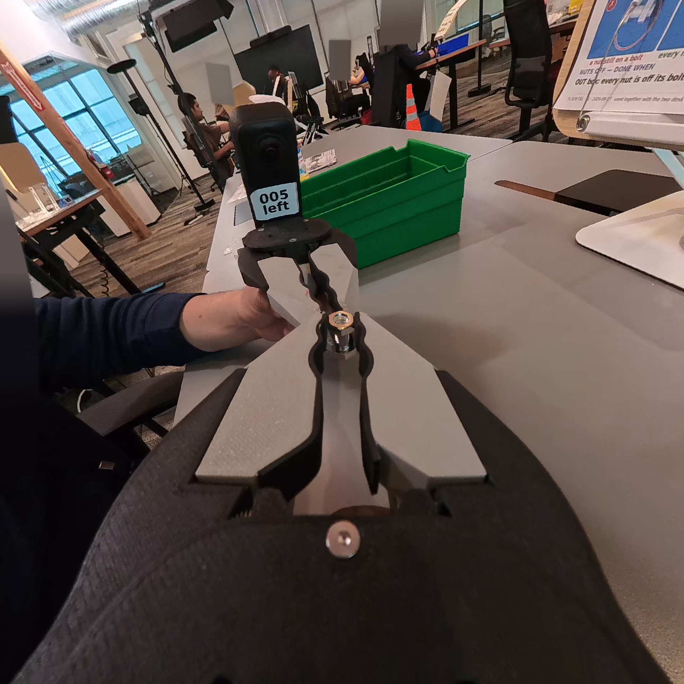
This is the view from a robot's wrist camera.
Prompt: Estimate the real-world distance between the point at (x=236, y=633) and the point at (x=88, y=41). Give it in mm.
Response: 7881 millimeters

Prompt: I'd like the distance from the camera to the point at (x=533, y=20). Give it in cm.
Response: 188.3 centimeters

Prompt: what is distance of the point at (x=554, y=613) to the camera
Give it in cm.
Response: 4.2 centimeters

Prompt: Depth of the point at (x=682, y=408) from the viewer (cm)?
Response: 19.1 centimeters

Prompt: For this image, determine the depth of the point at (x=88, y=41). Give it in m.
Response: 4.650 meters

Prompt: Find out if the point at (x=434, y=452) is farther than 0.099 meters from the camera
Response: no

